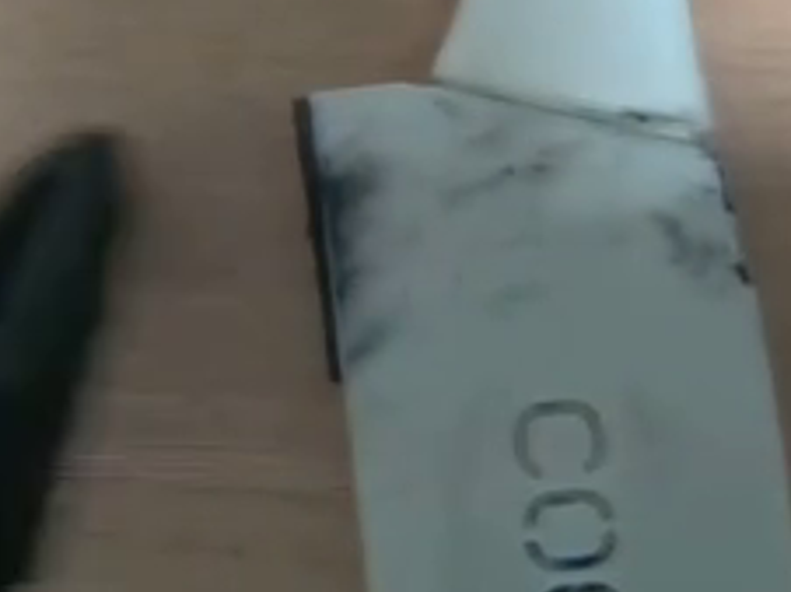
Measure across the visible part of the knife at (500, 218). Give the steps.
Real size ~ 4.7 cm
Edge pixels: (316, 246), (725, 186)
Size in pixels = sqrt((725 - 316)**2 + (246 - 186)**2) = 413 px
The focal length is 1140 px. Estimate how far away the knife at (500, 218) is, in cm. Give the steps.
Distance from the camera = focal length * real size / size in pixels = 1140 * 4.7 / 413 = 13.0 cm
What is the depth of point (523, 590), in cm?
11.9
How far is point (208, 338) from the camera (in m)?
0.139
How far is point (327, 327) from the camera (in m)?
0.135
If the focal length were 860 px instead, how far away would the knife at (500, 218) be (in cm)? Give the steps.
Distance from the camera = focal length * real size / size in pixels = 860 * 4.7 / 413 = 9.8 cm
